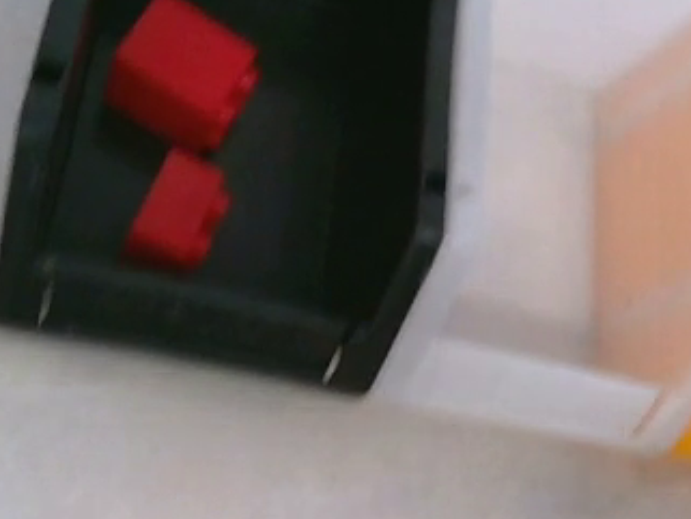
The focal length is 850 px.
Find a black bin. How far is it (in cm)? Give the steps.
Pixel: (392, 268)
Edge pixels: (40, 43), (448, 124)
Apparent size = √((448 - 40)² + (124 - 43)²) = 416 px
Physical size ≈ 11.7 cm
Depth = focal length × physical size / apparent size = 850 × 11.7 / 416 = 23.9 cm
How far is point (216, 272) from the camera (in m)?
0.298
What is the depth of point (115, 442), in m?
0.276
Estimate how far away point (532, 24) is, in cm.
34.3
